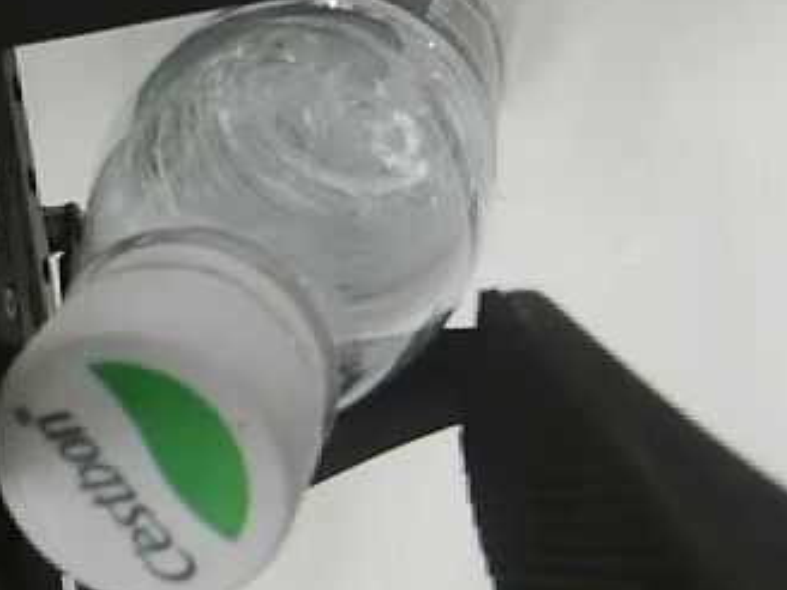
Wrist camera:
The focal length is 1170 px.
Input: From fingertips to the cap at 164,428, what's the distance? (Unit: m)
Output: 0.013
